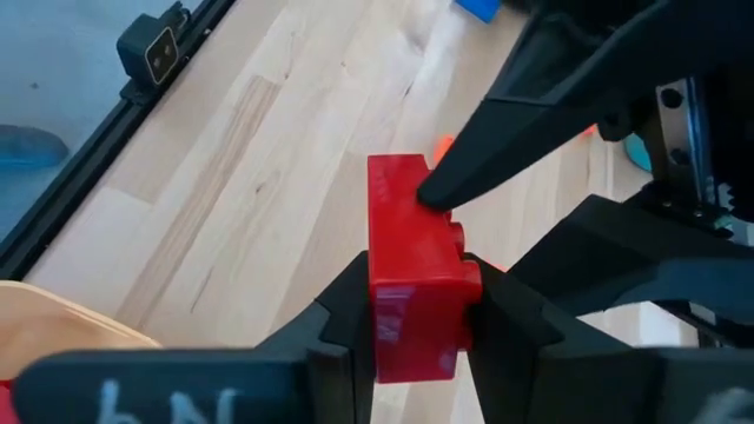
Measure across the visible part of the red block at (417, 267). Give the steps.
True size ≈ 2.4 cm
Endpoints: (370, 269), (477, 265)
Size in pixels = sqrt((477 - 370)^2 + (269 - 265)^2) = 107 px
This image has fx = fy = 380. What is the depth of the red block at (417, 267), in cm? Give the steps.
Distance = focal length * true size / size in pixels = 380 * 2.4 / 107 = 8.5 cm
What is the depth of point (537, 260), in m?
0.147
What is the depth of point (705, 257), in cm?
12.0
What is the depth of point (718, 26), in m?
0.084
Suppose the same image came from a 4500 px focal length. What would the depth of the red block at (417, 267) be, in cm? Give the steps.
Distance = focal length * true size / size in pixels = 4500 * 2.4 / 107 = 100.9 cm
